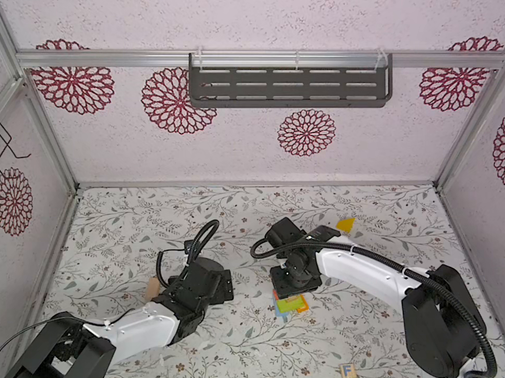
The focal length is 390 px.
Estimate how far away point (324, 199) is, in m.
1.21
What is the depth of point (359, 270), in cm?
59.4
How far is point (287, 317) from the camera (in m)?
0.95
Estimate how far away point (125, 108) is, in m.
1.07
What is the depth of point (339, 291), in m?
1.00
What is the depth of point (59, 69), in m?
0.98
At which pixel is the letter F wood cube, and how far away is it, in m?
(347, 371), 0.857 m
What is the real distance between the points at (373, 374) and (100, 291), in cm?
68.9
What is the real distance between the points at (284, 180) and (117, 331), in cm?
86.8
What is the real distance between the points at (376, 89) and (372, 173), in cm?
37.2
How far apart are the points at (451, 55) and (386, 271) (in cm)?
69.2
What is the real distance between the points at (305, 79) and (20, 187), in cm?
77.3
